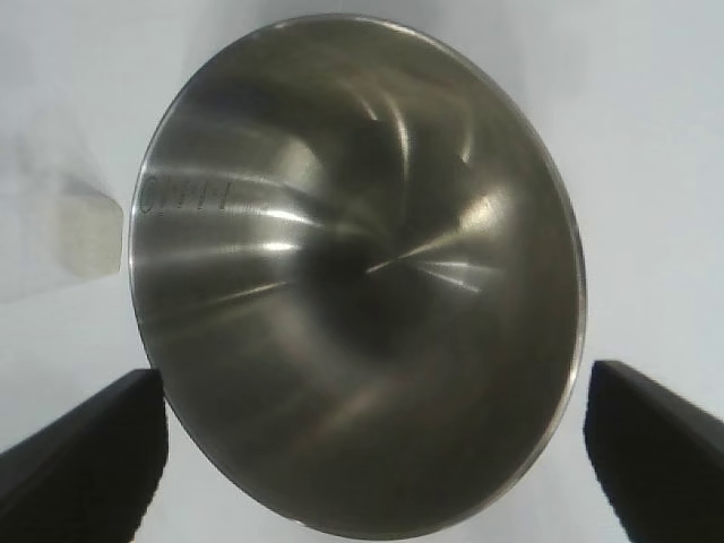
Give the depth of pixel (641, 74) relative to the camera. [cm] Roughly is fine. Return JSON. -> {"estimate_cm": 27}
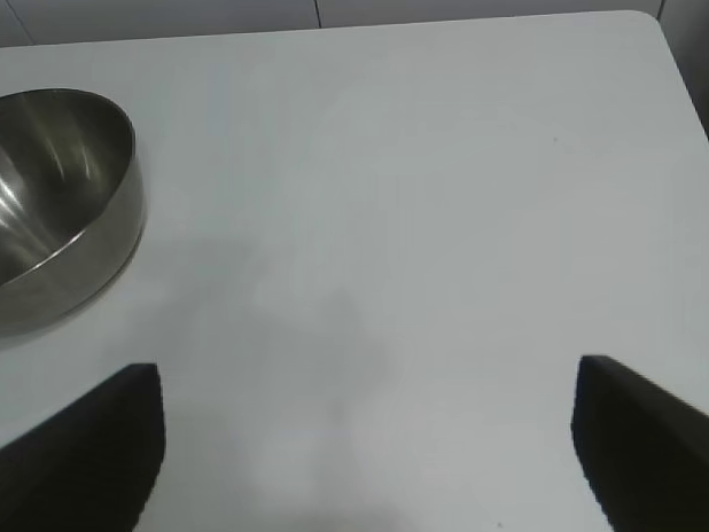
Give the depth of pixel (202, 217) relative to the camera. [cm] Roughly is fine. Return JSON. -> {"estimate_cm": 48}
